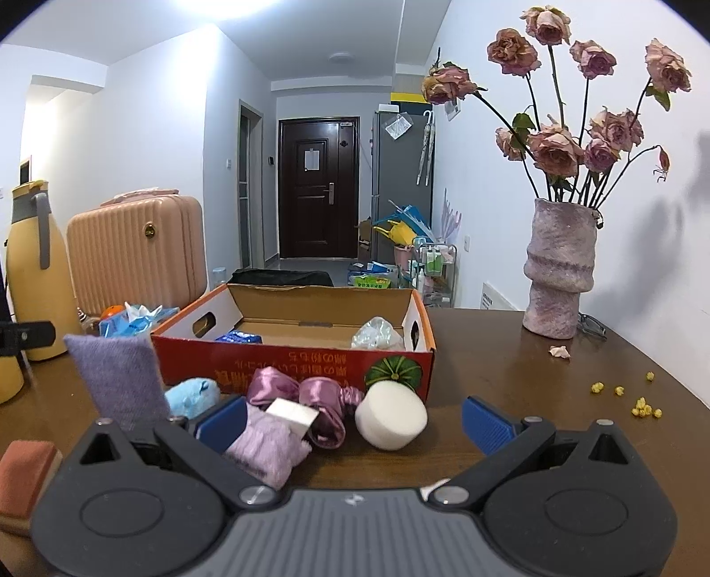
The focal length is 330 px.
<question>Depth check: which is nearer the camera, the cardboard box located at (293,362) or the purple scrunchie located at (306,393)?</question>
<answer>the purple scrunchie</answer>
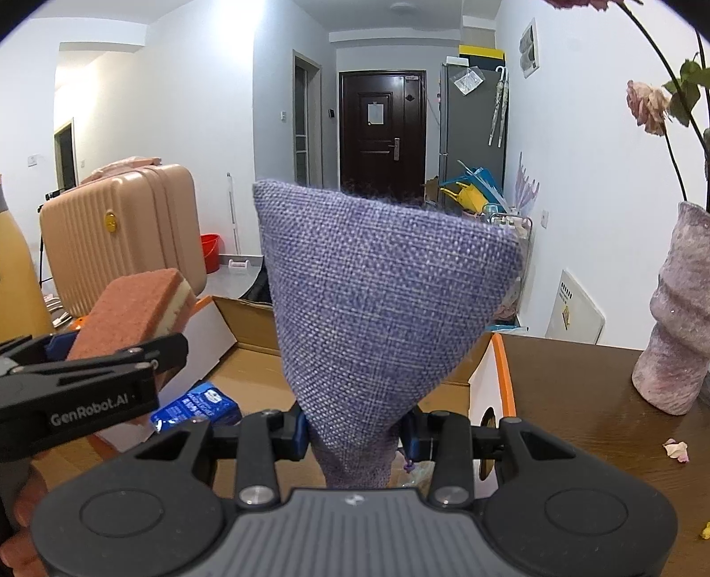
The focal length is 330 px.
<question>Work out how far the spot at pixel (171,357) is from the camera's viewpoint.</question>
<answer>14.9 centimetres, roughly.</answer>
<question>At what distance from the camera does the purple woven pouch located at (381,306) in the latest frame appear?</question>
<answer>It's roughly 7.9 centimetres from the lens.</answer>
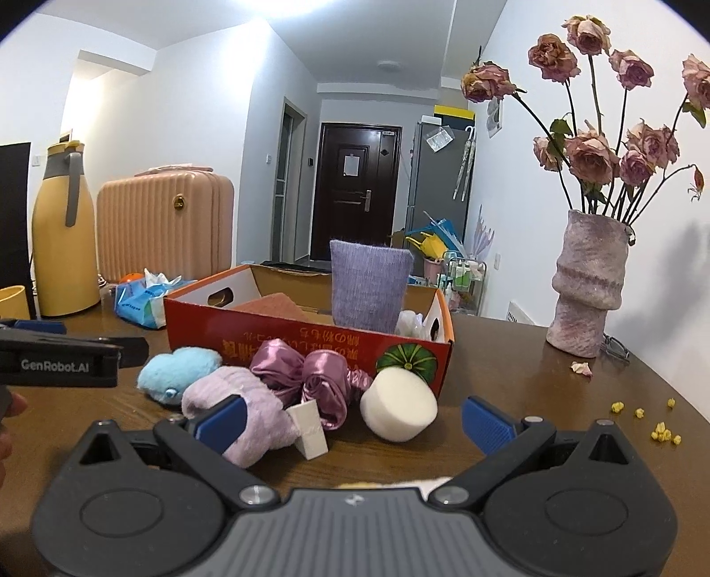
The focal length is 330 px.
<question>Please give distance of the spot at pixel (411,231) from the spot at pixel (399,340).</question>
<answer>Best guess: 278.4 centimetres.</answer>
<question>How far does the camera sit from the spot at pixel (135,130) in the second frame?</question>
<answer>Approximately 252.7 centimetres.</answer>
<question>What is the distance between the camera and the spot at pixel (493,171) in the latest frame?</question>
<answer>203.8 centimetres from the camera.</answer>
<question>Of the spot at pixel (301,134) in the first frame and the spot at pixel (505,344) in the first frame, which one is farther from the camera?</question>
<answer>The spot at pixel (301,134) in the first frame is the farther one.</answer>
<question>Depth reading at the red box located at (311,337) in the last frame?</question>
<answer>That's 31.7 centimetres.</answer>
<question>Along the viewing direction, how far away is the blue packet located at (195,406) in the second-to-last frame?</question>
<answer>The depth is 26.1 centimetres.</answer>
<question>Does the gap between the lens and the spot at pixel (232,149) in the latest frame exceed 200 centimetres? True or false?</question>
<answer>true</answer>
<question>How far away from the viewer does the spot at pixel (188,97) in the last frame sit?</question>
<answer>Maybe 251.3 centimetres.</answer>
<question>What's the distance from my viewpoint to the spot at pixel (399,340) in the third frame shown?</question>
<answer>Depth: 30.2 centimetres.</answer>
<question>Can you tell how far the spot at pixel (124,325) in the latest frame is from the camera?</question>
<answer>42.2 centimetres or so.</answer>
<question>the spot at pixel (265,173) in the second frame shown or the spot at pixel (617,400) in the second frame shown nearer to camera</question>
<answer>The spot at pixel (617,400) in the second frame shown, by the look of it.</answer>
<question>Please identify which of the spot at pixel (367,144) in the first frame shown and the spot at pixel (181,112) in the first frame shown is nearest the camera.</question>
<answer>Pretty sure it's the spot at pixel (181,112) in the first frame shown.</answer>
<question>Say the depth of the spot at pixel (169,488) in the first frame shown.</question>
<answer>Its depth is about 4.7 centimetres.</answer>
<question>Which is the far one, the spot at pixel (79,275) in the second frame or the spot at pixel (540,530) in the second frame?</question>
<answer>The spot at pixel (79,275) in the second frame, by depth.</answer>
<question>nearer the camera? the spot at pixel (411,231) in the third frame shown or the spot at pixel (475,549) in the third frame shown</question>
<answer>The spot at pixel (475,549) in the third frame shown, by the look of it.</answer>
